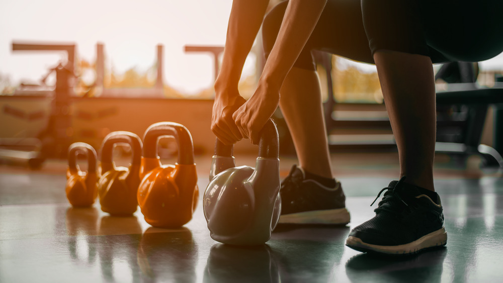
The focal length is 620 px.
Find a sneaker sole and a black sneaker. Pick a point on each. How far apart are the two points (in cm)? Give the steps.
Sneaker sole: at (404, 248), depth: about 132.2 cm
Black sneaker: at (401, 223), depth: about 135.1 cm
Offset in the image plane: about 5.0 cm
Depth offset = 135.1 - 132.2 = 2.9 cm
Distance = sqrt(offset in the image plane^2 + depth offset^2) = sqrt(5.0^2 + 2.9^2) = 5.8 cm
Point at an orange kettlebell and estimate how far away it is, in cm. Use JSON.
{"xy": [168, 180], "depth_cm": 157.3}
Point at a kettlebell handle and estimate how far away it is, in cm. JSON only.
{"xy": [263, 143], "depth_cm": 134.2}
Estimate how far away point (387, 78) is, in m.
1.393
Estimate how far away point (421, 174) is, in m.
1.382
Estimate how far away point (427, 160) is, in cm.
137.6
